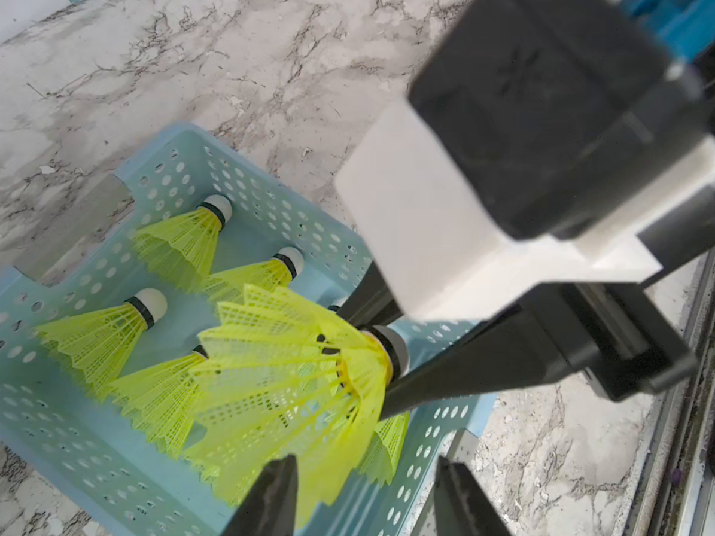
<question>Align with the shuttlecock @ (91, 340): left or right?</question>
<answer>left</answer>
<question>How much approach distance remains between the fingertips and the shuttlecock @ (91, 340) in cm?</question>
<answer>16.0 centimetres</answer>
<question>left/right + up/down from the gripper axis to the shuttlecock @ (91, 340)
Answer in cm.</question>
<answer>18.7 centimetres to the left, then 9.1 centimetres down</answer>
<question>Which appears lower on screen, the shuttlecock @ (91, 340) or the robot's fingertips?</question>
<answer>the robot's fingertips</answer>
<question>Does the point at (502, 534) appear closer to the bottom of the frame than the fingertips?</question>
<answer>yes</answer>
